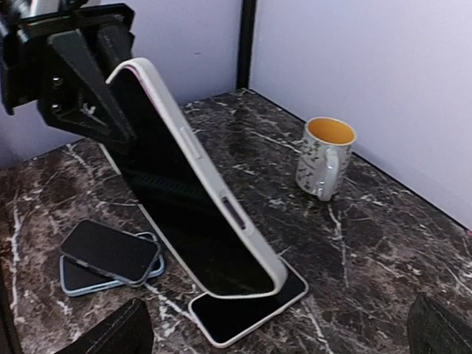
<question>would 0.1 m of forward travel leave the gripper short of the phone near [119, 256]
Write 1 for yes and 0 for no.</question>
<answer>1</answer>
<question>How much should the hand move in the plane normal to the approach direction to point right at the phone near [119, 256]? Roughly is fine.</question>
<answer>0.22 m left, then 0.19 m down</answer>
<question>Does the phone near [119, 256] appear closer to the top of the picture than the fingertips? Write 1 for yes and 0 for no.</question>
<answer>1</answer>
